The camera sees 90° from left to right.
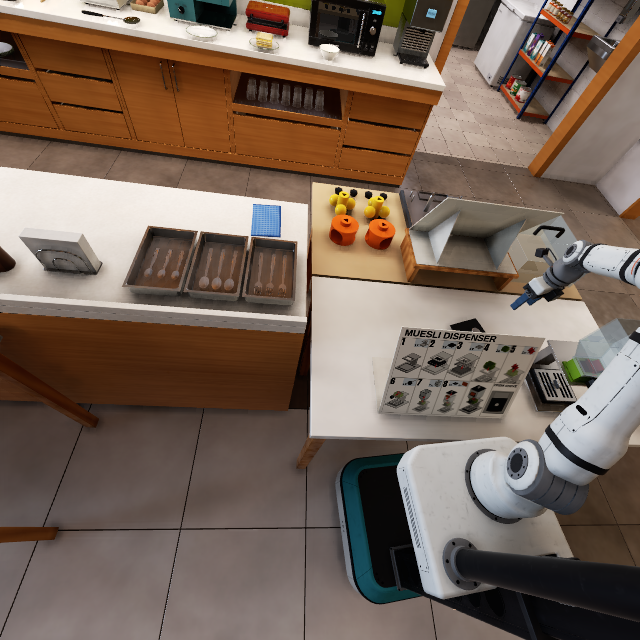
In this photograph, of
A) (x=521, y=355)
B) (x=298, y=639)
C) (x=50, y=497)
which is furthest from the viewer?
(x=50, y=497)

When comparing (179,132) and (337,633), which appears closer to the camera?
(337,633)

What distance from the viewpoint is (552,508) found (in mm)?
619

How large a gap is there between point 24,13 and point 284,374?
107.71 inches

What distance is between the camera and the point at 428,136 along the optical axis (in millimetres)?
3740

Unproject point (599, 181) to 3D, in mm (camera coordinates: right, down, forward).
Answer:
(3219, -1595, 3652)

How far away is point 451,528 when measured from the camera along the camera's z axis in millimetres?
718

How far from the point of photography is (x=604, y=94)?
2.909 m

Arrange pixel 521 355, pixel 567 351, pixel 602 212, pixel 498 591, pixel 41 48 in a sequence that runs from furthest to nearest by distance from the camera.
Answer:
pixel 602 212
pixel 41 48
pixel 567 351
pixel 521 355
pixel 498 591

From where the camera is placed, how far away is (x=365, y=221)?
57.48 inches

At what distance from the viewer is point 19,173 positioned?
1.157 m

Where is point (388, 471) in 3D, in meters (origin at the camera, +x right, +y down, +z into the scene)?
(0.299, 0.662, 1.385)

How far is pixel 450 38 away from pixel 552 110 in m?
2.902

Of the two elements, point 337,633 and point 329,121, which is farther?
point 329,121

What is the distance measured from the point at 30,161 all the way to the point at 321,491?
3239 mm

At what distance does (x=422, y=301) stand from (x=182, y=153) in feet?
8.429

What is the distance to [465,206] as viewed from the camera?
1064 mm

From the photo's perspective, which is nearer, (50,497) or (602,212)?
(50,497)

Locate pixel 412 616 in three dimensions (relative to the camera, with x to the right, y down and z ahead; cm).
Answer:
(39.1, 125.4, 134.1)

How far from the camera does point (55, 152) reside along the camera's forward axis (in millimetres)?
2600

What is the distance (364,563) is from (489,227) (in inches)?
54.28

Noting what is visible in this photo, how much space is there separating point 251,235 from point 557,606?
1212 millimetres

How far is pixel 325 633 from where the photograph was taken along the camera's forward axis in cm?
127.2
